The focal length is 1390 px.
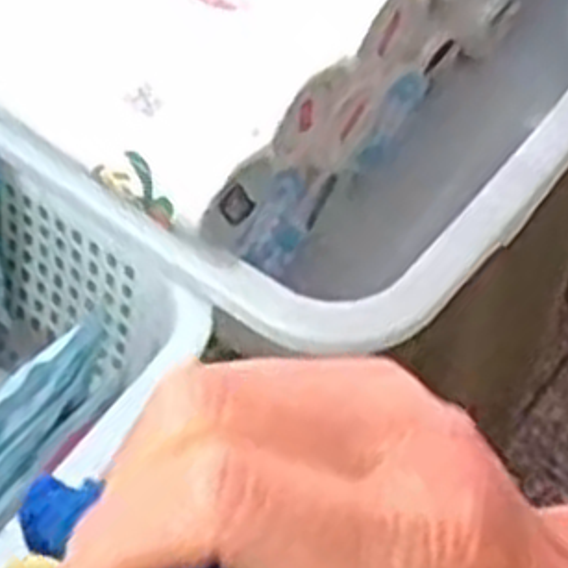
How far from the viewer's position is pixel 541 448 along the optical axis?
1.22 meters

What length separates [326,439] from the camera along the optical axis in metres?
0.26

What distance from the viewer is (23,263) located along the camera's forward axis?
0.68 m

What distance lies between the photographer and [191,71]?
0.59m

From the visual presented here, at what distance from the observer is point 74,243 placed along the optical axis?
2.146ft

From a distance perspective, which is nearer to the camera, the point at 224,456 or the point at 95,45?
the point at 224,456

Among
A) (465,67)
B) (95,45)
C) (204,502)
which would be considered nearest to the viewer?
(204,502)

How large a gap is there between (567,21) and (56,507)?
59.1 cm

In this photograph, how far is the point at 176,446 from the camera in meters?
0.25

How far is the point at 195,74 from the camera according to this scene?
23.34 inches

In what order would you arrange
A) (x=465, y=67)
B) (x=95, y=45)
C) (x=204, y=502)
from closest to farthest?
(x=204, y=502) → (x=95, y=45) → (x=465, y=67)

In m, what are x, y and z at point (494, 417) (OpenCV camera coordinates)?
(0.183, 0.114, 1.231)

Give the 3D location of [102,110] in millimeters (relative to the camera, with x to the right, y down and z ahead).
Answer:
(-77, -73, 584)

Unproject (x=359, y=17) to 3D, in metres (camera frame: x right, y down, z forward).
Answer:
(0.033, -0.114, 0.588)

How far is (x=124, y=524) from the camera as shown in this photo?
0.25 metres

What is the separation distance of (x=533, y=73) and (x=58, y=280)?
0.32 meters

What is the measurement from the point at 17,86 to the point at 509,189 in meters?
0.23

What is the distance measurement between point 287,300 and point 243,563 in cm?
35.2

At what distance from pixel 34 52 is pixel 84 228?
8.8 cm

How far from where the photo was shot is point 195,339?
61.6cm

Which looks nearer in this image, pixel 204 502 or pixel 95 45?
pixel 204 502

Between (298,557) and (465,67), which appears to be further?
(465,67)

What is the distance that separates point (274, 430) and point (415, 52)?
0.54 meters
